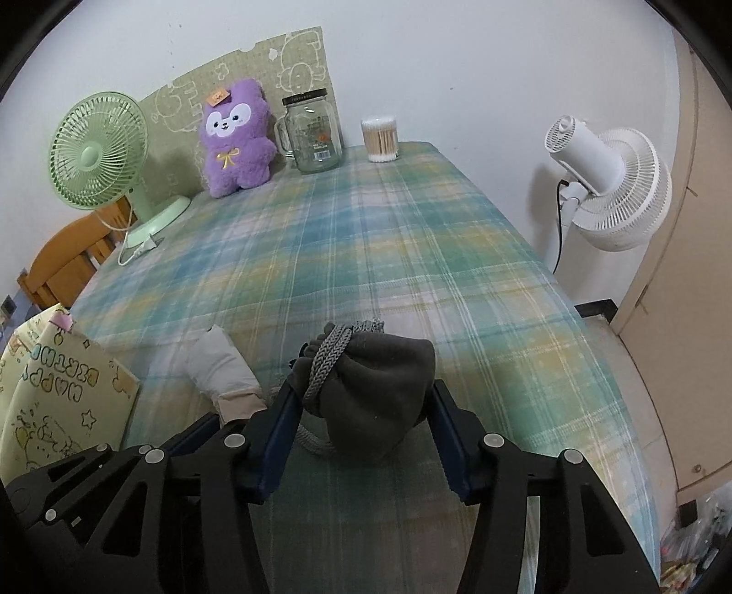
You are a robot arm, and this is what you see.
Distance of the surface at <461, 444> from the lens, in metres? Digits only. 0.074
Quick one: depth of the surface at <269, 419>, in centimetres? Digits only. 8.5
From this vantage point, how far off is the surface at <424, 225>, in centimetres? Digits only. 25.1
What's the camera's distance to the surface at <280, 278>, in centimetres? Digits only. 23.0
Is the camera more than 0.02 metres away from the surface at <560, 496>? yes
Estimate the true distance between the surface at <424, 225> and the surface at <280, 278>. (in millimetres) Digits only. 140
